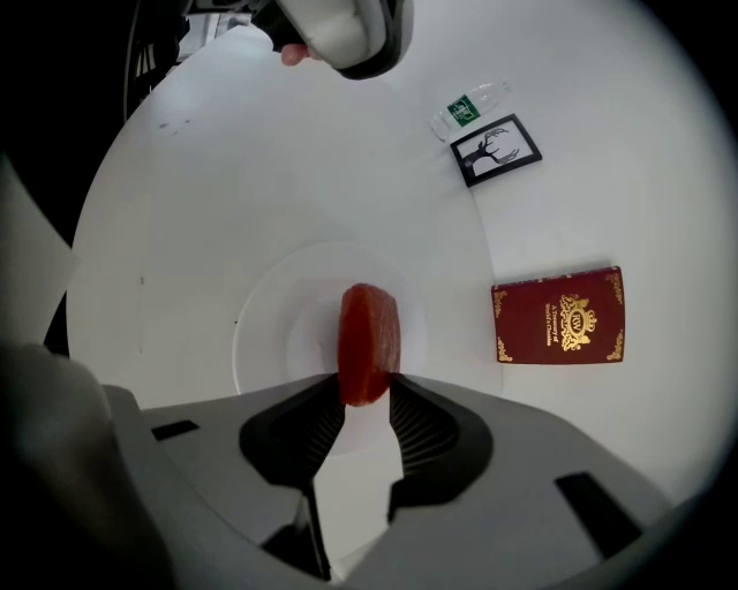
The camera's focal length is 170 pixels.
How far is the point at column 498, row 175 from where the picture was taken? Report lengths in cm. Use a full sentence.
Relative to the camera, the point at column 498, row 175 sits at a depth of 32.6 centimeters.
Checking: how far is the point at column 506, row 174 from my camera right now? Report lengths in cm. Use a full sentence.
In this image, the depth of the point at column 506, row 174 is roughly 31.0 centimeters.
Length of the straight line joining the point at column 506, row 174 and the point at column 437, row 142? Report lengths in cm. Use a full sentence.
Measured in 3D, the distance from the point at column 506, row 174 to the point at column 437, row 142 is 18.7 centimeters.
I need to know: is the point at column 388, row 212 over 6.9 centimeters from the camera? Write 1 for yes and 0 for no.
1
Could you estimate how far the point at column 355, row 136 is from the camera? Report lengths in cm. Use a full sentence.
The estimated depth of the point at column 355, row 136 from the camera is 15.9 centimeters.
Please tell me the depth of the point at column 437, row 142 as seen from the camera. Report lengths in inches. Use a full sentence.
The camera sees the point at column 437, row 142 at a depth of 13.1 inches.
